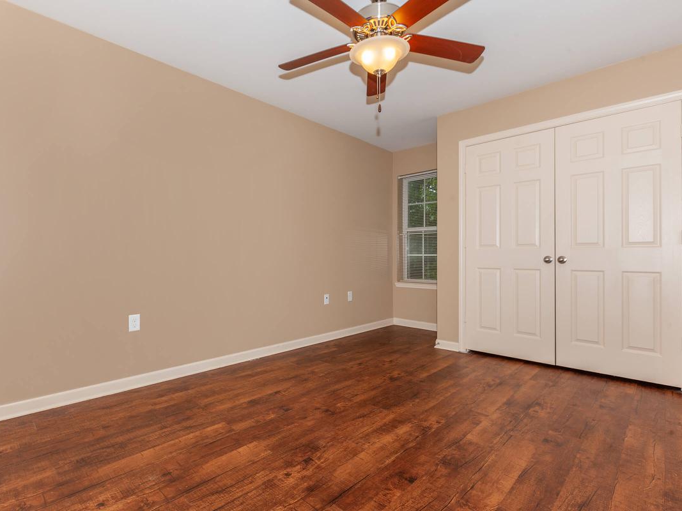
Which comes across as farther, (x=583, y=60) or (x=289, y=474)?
(x=583, y=60)

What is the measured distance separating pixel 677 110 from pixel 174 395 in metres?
4.20

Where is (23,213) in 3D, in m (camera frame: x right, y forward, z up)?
(-1.97, 2.16, 0.26)

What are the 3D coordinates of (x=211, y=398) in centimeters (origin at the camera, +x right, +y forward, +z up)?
(-90, 246, -99)

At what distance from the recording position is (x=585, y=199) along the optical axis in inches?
121

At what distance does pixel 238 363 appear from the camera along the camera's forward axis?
326 centimetres

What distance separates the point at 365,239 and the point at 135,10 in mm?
3319

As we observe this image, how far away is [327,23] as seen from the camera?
2.27 meters

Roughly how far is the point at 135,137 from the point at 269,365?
7.10ft

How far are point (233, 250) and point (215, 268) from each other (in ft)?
0.82

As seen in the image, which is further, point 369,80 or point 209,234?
point 209,234

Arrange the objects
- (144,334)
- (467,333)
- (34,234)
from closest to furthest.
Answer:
(34,234) → (144,334) → (467,333)

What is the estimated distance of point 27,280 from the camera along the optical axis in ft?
7.13

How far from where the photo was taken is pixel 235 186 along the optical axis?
10.8 feet

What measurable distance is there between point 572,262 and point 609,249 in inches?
10.9

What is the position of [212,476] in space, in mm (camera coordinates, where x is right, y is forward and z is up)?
(-573, 1577, -981)

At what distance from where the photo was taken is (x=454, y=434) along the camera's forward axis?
1.98m

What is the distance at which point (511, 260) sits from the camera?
11.4 feet

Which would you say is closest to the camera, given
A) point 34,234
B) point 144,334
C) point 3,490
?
point 3,490

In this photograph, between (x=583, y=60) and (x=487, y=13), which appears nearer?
(x=487, y=13)

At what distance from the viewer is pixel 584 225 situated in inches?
122

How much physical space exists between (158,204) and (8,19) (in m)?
1.36

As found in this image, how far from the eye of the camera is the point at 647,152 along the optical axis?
283 cm
